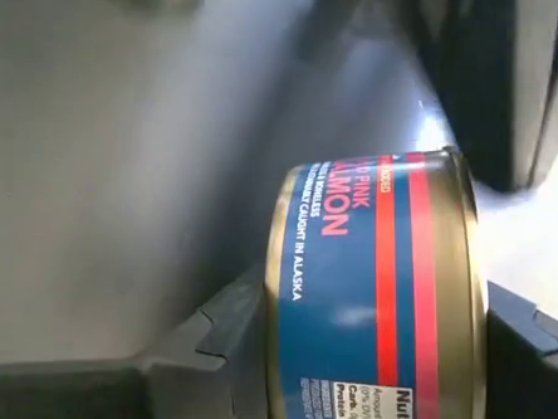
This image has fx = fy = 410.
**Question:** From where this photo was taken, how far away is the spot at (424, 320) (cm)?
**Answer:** 7.4 cm

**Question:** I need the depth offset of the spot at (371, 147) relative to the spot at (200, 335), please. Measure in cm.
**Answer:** 18.4 cm

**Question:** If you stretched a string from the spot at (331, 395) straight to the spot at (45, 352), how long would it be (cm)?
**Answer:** 8.3 cm

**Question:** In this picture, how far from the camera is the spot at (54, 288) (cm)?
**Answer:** 12.9 cm

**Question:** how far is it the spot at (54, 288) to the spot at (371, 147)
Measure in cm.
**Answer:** 18.5 cm

